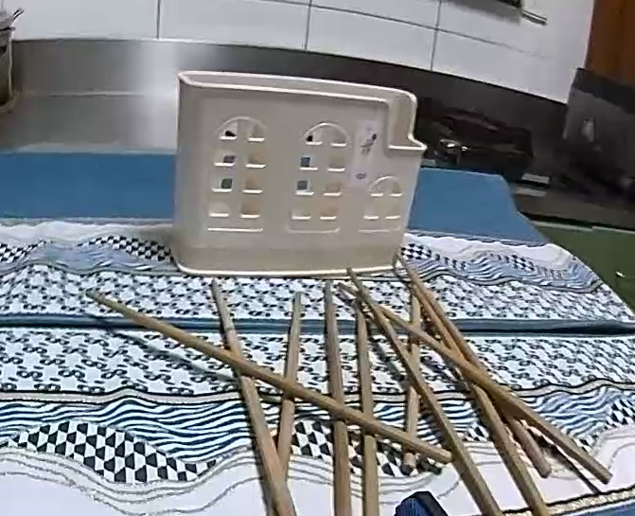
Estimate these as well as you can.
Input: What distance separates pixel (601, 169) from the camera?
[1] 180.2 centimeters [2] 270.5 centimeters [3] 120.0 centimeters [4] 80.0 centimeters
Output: [3]
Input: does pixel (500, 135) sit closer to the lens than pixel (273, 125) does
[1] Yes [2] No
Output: [2]
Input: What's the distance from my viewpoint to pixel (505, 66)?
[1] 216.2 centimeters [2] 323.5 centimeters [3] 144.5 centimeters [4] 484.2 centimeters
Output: [3]
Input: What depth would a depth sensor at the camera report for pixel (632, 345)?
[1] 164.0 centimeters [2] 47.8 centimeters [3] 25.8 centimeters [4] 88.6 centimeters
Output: [2]
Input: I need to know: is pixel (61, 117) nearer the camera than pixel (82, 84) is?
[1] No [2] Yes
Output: [2]
